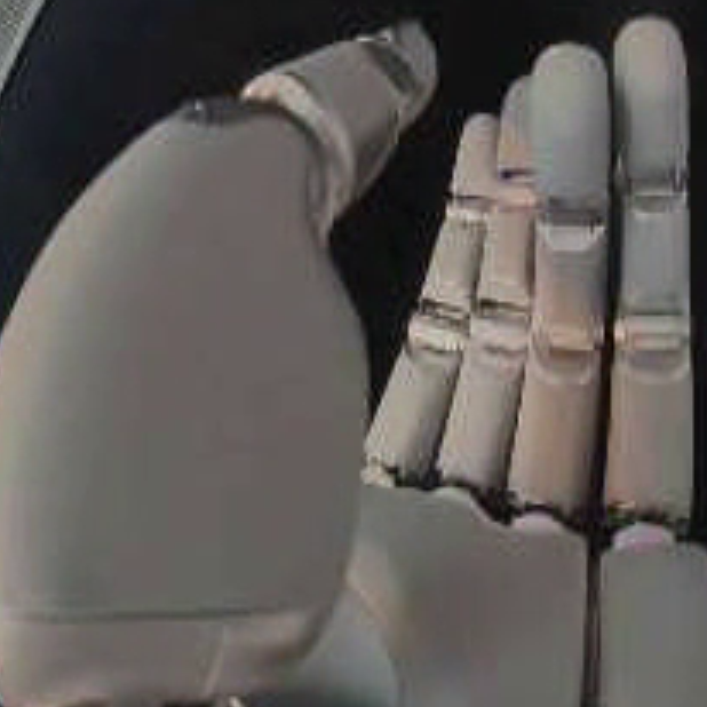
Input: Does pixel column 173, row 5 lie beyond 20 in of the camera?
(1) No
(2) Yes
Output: 2
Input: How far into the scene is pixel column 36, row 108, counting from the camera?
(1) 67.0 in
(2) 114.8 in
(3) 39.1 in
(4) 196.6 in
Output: 3
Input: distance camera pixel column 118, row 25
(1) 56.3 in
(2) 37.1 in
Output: 2
